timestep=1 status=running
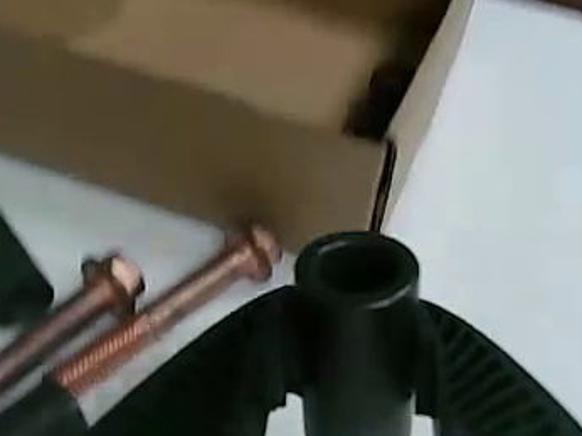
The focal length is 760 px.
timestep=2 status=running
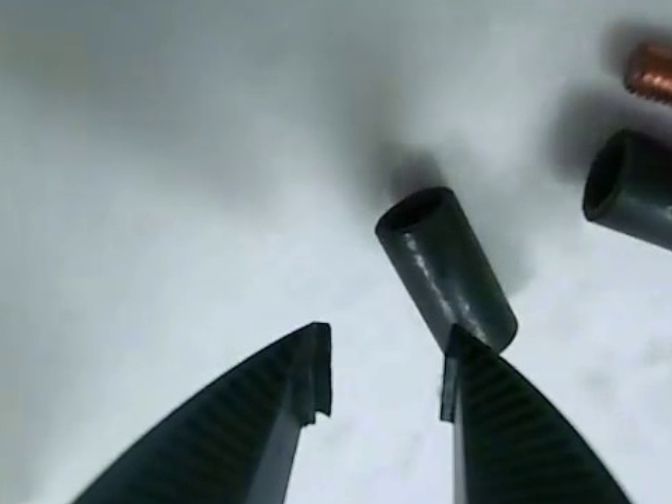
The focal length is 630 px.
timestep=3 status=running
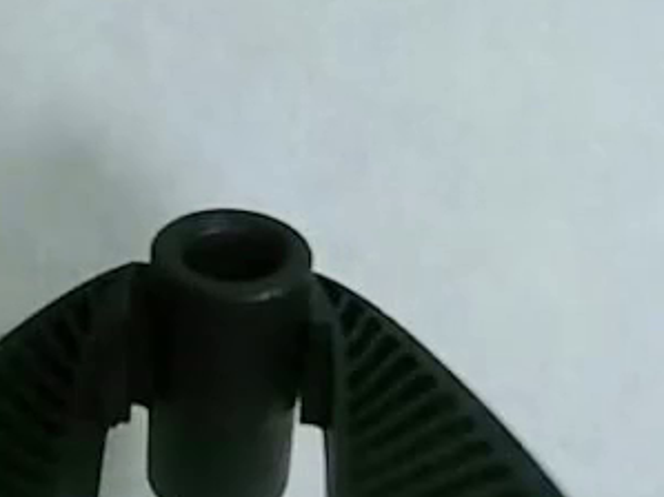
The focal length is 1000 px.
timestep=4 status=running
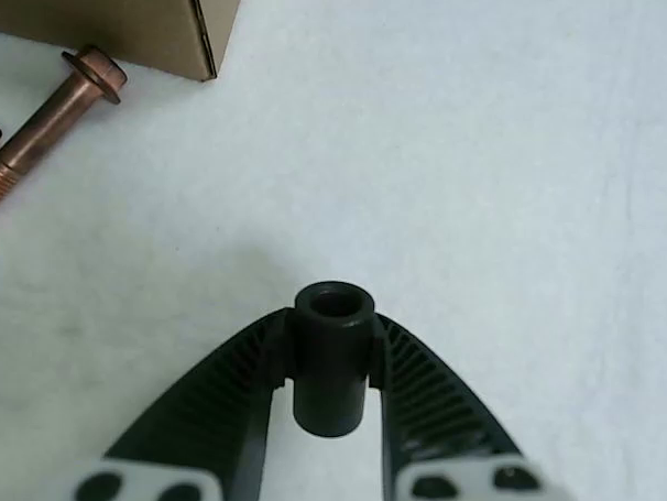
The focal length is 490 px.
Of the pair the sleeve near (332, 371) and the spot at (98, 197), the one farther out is the spot at (98, 197).
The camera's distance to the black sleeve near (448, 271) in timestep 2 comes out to 12.4 centimetres.
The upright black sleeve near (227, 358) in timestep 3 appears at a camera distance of 12.0 centimetres.
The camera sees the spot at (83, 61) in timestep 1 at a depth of 23.9 centimetres.
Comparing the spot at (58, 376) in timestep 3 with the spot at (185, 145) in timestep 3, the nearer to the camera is the spot at (58, 376) in timestep 3.
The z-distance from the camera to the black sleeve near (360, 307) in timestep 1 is 11.3 centimetres.
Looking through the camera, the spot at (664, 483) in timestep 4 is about 15.9 centimetres away.
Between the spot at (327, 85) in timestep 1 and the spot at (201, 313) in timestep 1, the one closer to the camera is the spot at (201, 313) in timestep 1.
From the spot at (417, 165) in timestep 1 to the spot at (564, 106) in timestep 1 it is 9.2 centimetres.
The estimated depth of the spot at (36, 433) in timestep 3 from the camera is 9.7 centimetres.
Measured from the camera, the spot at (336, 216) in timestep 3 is 17.0 centimetres away.
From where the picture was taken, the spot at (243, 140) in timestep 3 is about 16.9 centimetres away.
